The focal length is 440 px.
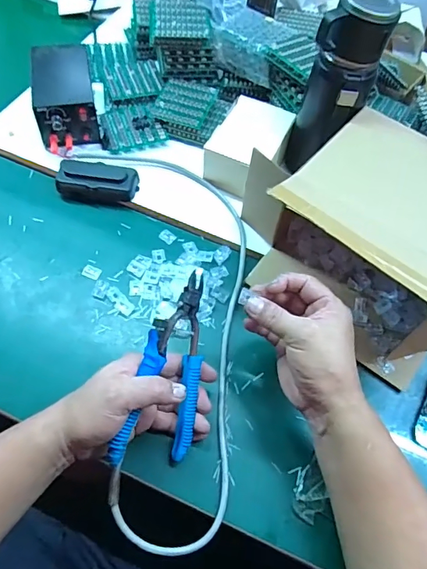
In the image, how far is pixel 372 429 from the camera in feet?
1.234

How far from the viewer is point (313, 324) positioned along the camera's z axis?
387 mm

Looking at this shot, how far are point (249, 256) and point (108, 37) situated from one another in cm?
53.0

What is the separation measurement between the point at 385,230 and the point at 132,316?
11.79 inches

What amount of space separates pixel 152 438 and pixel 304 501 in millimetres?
163

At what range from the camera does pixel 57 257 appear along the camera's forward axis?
563mm

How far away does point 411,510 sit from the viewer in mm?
349

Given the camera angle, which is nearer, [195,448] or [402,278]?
[402,278]

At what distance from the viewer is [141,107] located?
672 millimetres

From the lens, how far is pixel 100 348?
0.509 m

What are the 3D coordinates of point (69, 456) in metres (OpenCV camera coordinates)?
(-0.132, 0.157, 0.403)

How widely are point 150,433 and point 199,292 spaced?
0.152 metres

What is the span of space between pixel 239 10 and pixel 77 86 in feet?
0.943

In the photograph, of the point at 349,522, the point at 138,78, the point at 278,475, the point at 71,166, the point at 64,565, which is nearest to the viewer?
the point at 349,522

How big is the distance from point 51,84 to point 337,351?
1.691 ft

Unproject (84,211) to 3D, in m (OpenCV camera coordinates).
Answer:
(-0.176, -0.099, 0.601)

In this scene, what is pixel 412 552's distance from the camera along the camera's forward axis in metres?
0.341

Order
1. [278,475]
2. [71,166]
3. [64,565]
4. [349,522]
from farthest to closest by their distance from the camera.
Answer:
[71,166], [64,565], [278,475], [349,522]

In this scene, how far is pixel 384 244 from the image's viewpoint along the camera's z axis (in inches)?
17.46

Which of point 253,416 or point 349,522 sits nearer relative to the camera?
point 349,522

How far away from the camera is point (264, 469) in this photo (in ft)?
1.477

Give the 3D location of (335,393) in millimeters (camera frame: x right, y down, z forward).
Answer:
(105, 94, 379)

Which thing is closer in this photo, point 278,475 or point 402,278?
point 402,278
